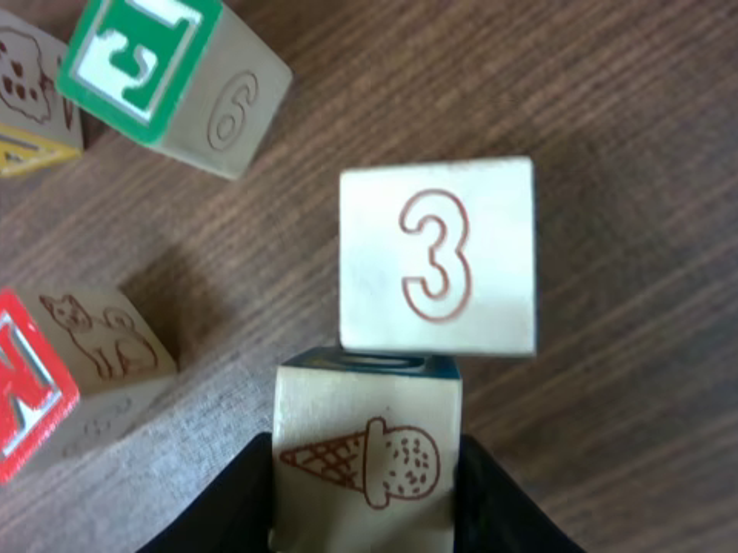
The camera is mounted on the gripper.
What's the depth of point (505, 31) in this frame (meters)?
Approximately 0.106 m
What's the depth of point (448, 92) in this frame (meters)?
Approximately 0.109 m
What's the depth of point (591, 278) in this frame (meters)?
Approximately 0.100 m
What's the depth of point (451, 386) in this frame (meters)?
Approximately 0.080 m
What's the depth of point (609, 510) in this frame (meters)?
Approximately 0.098 m
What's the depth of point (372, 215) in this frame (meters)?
Approximately 0.081 m
